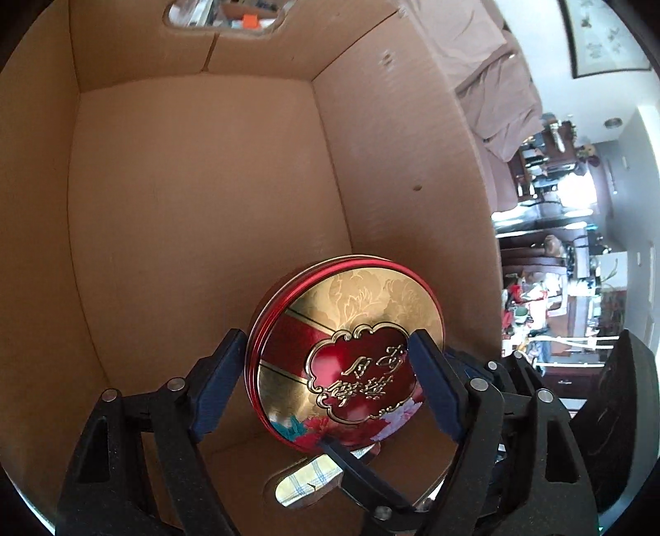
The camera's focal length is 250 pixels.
* **the surface at 201,214 vs the surface at 307,300 nearer:** The surface at 307,300
* **the surface at 362,484 distance from viewpoint:** 0.081 meters
* **the surface at 484,169 z-depth:** 1.095 meters
